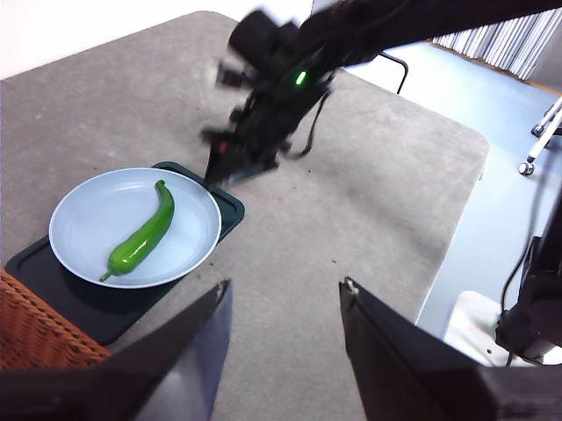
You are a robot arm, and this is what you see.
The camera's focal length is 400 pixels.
### what depth is the surface at [10, 281] at
1: 39.0cm
2: 21.6cm
3: 11.9cm
1

### What's the camera depth reading for the surface at [126, 122]?
1: 140.7cm
2: 67.1cm
3: 32.0cm
2

### Check which of the surface at [297, 299] and the surface at [106, 39] is farther from the camera.
1: the surface at [297, 299]
2: the surface at [106, 39]
2

### Tell me the distance from the viewpoint to the surface at [95, 115].
1: 35.9cm
2: 19.3cm
3: 66.9cm
3

